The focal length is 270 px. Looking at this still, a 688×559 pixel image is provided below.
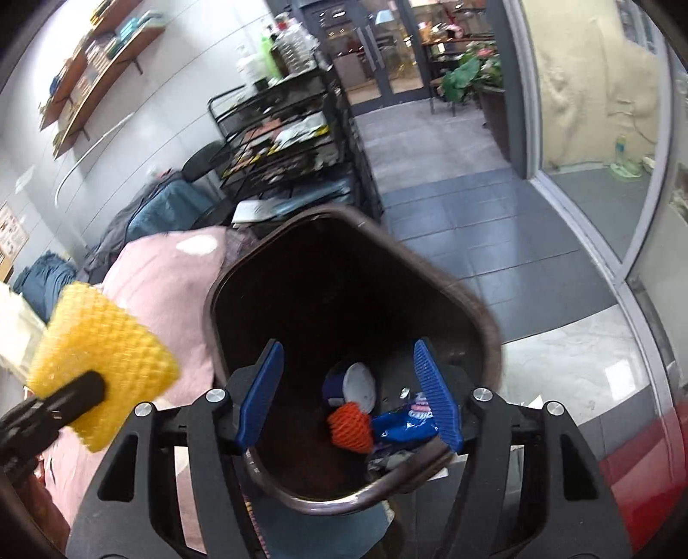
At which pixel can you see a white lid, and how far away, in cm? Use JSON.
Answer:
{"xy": [359, 384], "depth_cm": 42.2}

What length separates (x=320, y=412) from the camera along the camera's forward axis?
1.291 feet

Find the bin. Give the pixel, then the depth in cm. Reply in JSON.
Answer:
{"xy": [486, 327], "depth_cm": 15.7}

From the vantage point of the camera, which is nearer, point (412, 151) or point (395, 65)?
point (412, 151)

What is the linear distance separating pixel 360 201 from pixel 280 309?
1.501 ft

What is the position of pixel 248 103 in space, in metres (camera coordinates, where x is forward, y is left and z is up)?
(0.598, 0.287, 0.500)

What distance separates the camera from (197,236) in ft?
1.26

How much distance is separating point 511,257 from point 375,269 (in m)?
0.89

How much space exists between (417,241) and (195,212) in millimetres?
1092

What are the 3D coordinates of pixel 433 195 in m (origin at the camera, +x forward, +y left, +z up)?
(1.429, -0.492, 0.482)

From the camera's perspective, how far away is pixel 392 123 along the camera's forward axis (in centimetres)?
276.8

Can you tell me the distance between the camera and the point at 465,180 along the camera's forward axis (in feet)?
4.65

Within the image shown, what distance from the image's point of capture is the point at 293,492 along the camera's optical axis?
13.1 cm

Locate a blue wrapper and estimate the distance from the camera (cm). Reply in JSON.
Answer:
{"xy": [404, 423], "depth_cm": 33.3}

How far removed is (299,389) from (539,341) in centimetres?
74.7

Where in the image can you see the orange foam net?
(349, 427)

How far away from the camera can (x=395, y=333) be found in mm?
458

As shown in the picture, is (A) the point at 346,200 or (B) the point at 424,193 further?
(B) the point at 424,193

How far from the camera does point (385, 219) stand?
55.38 inches

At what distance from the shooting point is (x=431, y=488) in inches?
20.19

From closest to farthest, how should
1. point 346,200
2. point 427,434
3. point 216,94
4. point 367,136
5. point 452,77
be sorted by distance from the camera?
1. point 427,434
2. point 346,200
3. point 216,94
4. point 452,77
5. point 367,136
